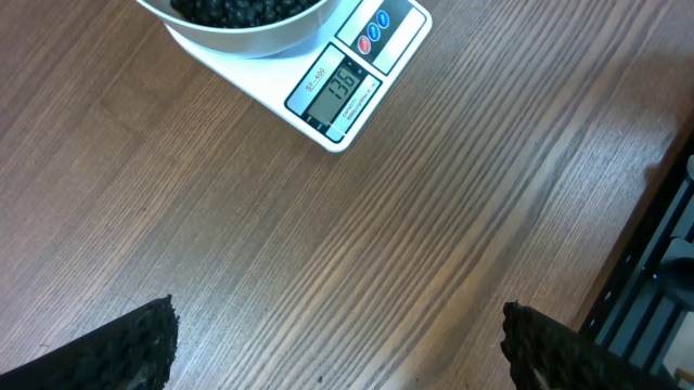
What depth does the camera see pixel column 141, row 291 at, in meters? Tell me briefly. The camera sees pixel column 141, row 291 at a depth of 0.280 m.
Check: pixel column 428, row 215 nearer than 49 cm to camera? Yep
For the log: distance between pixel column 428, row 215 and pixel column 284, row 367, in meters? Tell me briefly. Between pixel column 428, row 215 and pixel column 284, row 367, the distance is 0.173 m.
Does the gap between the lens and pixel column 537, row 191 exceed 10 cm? Yep
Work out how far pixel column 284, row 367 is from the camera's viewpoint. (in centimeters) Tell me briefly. In camera coordinates, pixel column 284, row 367 has a depth of 28.3 cm.
